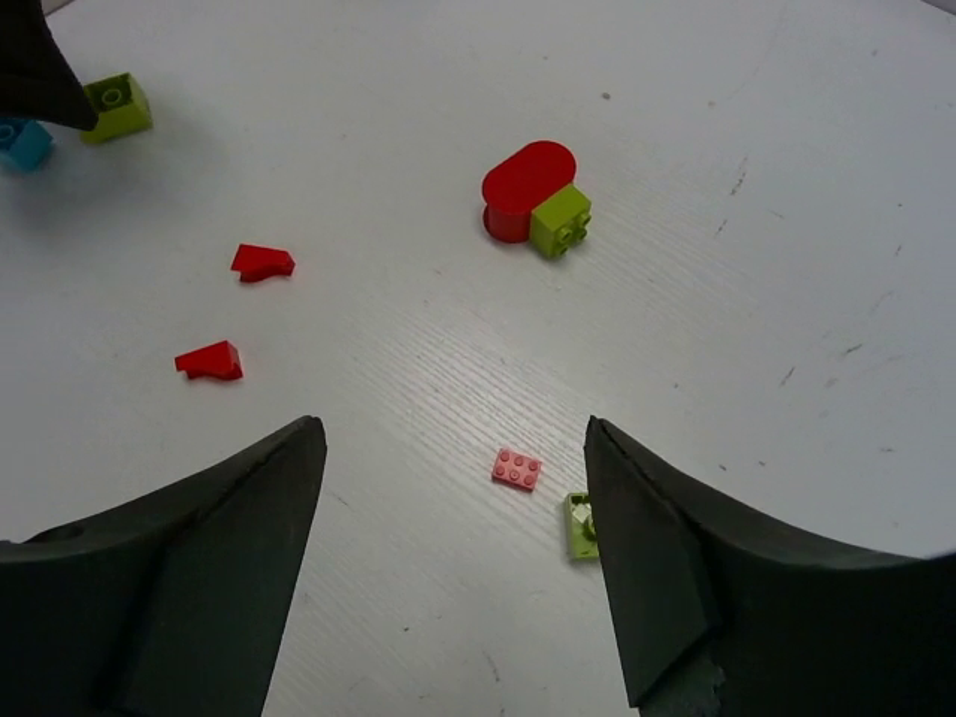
A string stretched from the red plastic cylinder near [542, 168] to the small lime green brick near [117, 97] would measure 30.8 centimetres.
